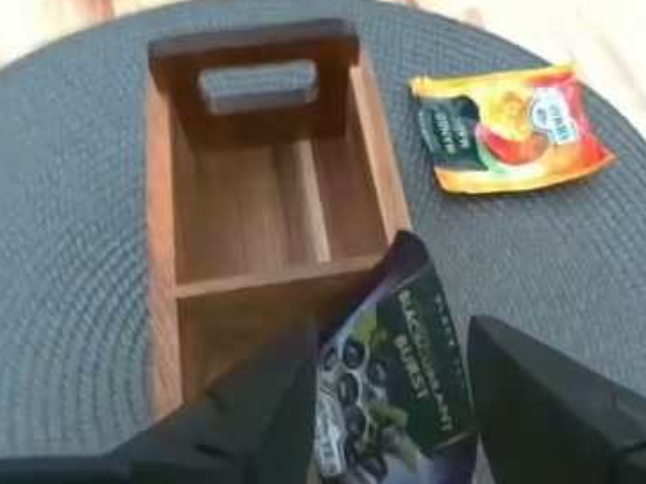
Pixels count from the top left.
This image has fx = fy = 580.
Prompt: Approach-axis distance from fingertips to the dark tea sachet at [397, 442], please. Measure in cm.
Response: About 2.4 cm

